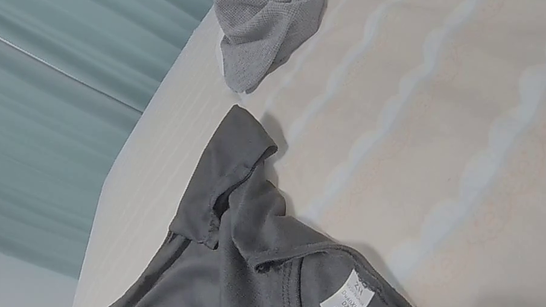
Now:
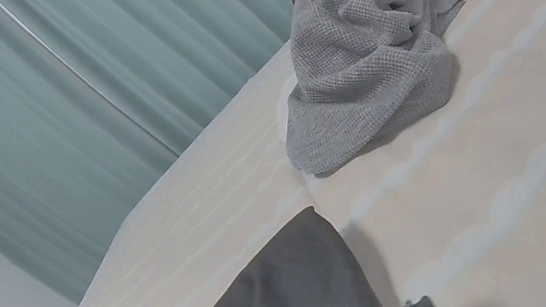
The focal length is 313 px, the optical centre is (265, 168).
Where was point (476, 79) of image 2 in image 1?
[332, 13]
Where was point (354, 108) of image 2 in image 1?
[260, 43]
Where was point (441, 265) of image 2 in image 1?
[304, 118]
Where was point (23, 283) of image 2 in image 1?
[20, 269]
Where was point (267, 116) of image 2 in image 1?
[211, 59]
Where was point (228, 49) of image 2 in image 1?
[169, 3]
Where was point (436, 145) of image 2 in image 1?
[307, 58]
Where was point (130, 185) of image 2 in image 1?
[100, 150]
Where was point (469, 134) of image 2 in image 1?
[323, 48]
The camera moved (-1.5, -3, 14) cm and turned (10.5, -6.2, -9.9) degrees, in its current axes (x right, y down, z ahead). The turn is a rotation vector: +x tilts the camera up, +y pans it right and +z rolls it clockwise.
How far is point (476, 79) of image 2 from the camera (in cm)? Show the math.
In image 1: (332, 13)
Lens distortion: too large to triangulate
Estimated depth ≈ 18.7 cm
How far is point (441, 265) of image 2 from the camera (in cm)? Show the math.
In image 1: (304, 118)
Lens distortion: too large to triangulate
Estimated depth ≈ 13.0 cm
